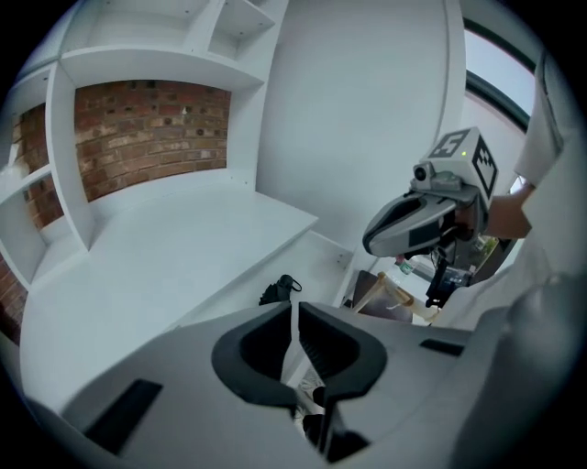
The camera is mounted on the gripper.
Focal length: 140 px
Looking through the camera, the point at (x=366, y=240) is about 0.141 m away.
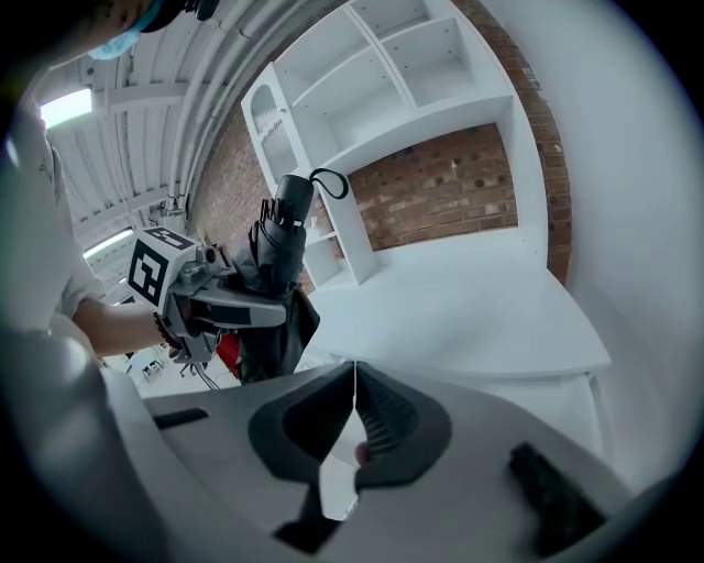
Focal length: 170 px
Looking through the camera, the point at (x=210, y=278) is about 0.160 m away.
